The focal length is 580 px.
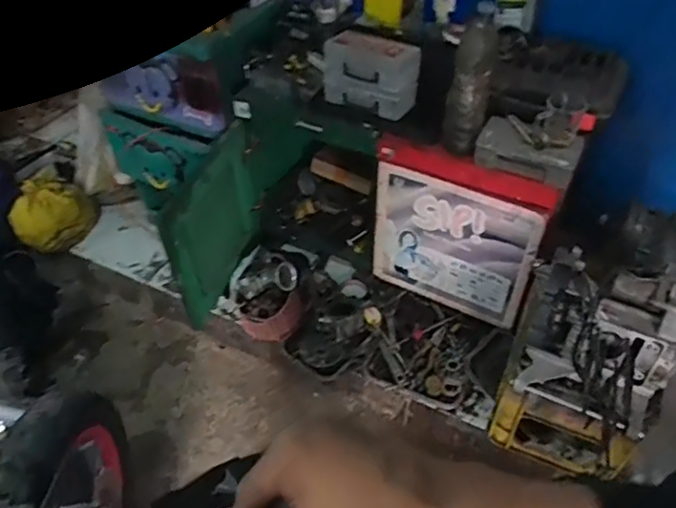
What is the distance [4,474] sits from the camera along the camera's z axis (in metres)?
0.884

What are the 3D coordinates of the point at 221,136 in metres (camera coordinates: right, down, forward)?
(-0.277, -0.279, 1.373)

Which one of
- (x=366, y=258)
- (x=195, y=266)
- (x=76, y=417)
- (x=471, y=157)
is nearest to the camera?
(x=76, y=417)

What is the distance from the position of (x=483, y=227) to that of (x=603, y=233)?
26.1 centimetres

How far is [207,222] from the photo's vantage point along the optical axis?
1.385 meters

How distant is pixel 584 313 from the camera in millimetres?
983

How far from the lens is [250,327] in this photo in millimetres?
1511

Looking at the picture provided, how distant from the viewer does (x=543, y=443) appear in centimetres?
133.0

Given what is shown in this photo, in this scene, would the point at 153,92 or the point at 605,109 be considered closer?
the point at 605,109

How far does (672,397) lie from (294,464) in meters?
1.441

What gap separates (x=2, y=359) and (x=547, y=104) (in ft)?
4.676

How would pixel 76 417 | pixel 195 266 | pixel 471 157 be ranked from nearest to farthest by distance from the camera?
1. pixel 76 417
2. pixel 471 157
3. pixel 195 266

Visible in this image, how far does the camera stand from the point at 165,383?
1577 millimetres

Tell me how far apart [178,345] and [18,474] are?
807mm

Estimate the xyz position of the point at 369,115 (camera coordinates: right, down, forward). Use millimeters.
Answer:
(70, -302, 1261)

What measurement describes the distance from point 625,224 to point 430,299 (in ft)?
1.658

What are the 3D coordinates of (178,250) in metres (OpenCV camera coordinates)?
(-0.363, -0.008, 1.316)

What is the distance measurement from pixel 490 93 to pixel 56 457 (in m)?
1.034

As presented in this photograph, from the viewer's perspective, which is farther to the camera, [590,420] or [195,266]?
[195,266]

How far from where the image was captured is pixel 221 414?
1.505 m

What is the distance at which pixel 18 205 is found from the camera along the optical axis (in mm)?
1688

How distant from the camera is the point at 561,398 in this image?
1.066m
